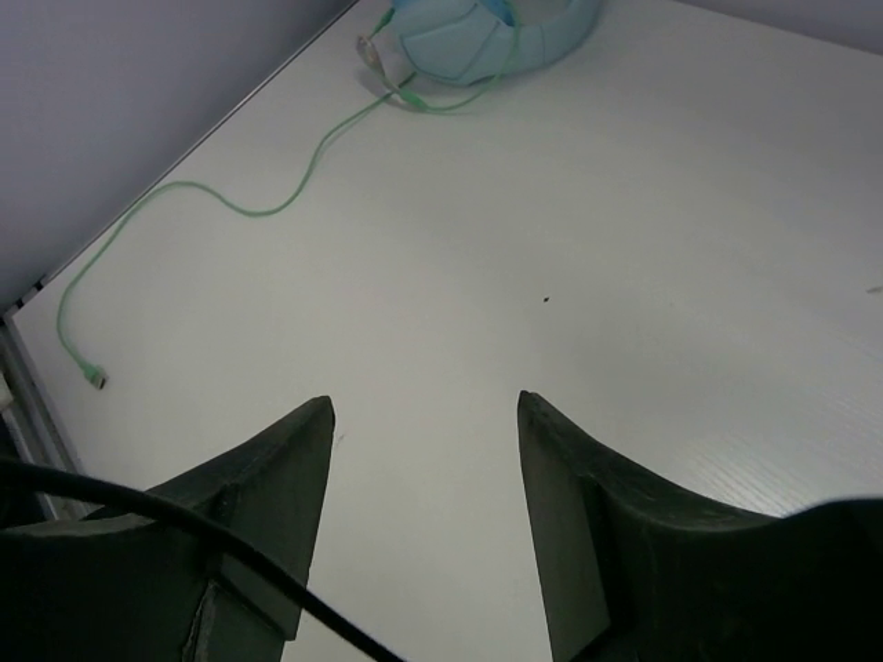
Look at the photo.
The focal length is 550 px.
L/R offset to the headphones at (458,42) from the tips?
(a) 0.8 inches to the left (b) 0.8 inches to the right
b

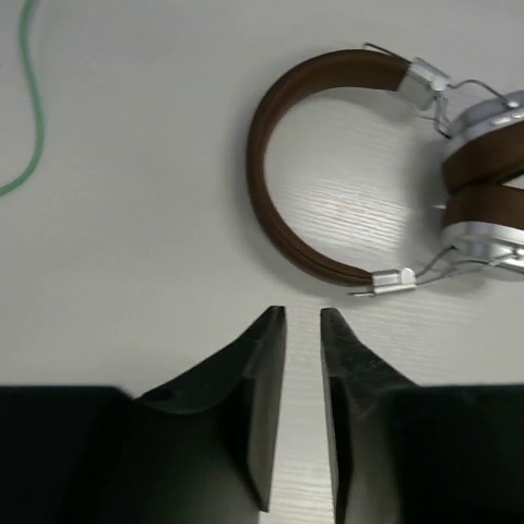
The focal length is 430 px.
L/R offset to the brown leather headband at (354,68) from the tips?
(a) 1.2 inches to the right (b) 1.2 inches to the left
a

